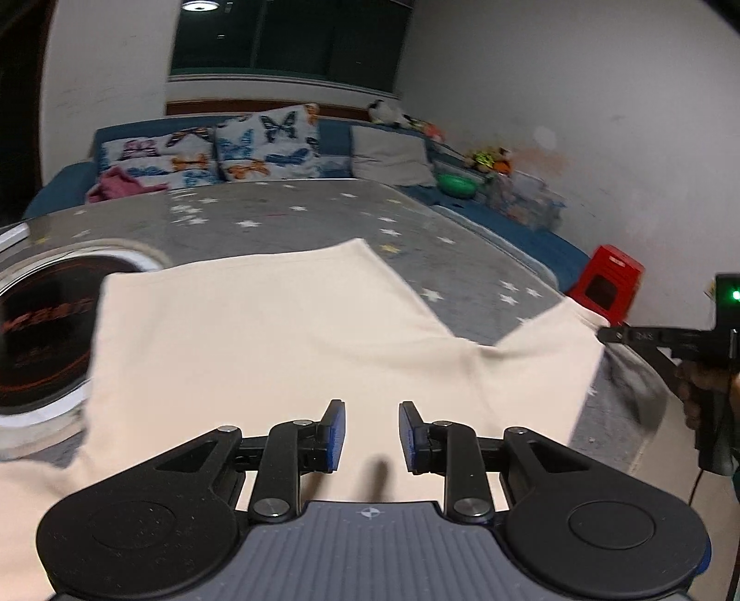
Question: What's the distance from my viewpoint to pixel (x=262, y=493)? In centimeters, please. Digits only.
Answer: 6

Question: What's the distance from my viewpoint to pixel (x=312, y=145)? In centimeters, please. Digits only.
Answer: 182

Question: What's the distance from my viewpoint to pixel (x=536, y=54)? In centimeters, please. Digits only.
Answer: 161

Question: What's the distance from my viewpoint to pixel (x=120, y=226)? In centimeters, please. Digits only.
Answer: 36

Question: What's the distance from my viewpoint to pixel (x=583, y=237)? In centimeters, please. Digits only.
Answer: 182

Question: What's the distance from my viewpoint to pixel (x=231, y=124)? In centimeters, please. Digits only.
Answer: 152

